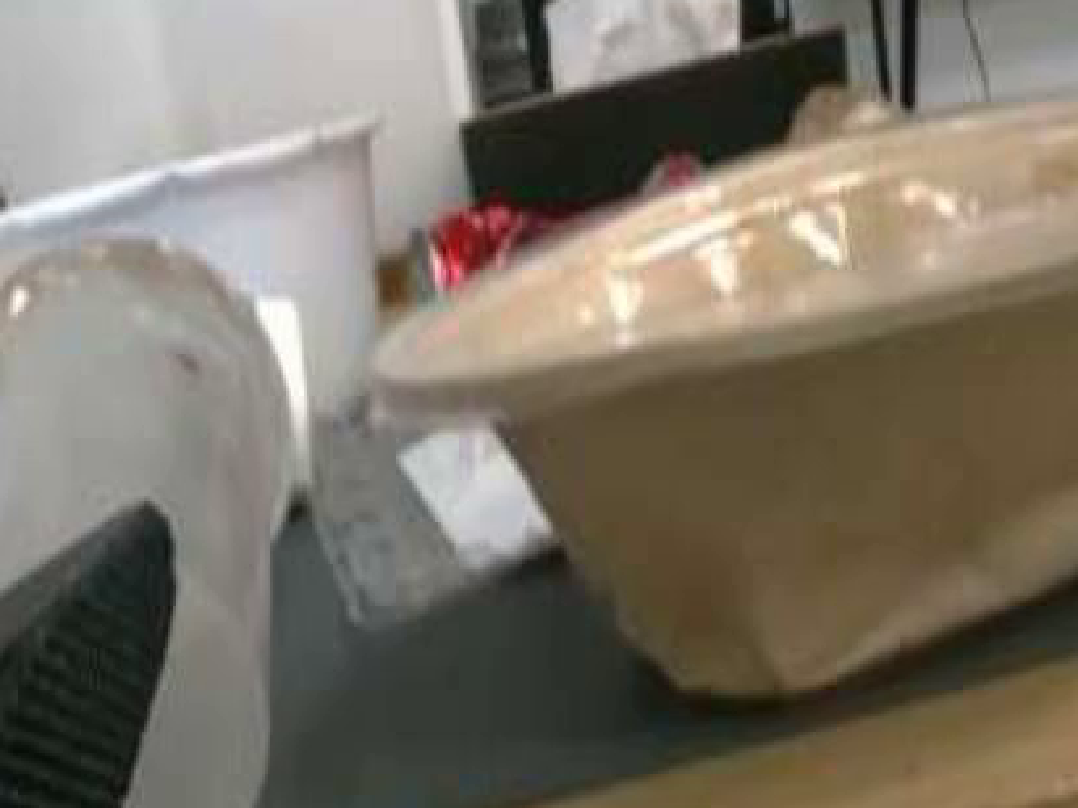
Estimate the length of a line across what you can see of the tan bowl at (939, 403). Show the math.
Physical size: about 11.3 cm
Opposite edges: (830, 143), (1022, 600)
Size in pixels = sqrt((1022 - 830)^2 + (600 - 143)^2) = 496 px
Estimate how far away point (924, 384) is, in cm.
21.5
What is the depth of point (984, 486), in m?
0.236
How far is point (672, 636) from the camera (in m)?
0.247
